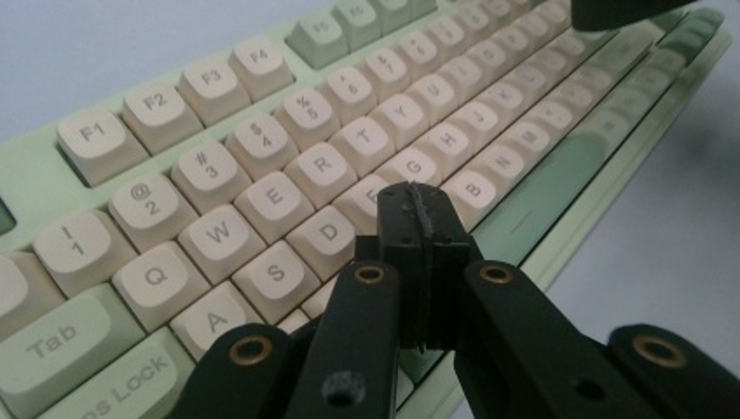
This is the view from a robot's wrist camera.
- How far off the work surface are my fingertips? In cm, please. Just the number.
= 3.6
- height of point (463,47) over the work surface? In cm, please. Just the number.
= 3.2
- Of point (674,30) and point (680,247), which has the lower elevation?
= point (680,247)
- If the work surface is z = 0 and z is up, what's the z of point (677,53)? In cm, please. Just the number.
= 3.0
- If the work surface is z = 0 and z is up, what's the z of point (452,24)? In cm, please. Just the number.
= 3.6
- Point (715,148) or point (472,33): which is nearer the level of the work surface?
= point (715,148)
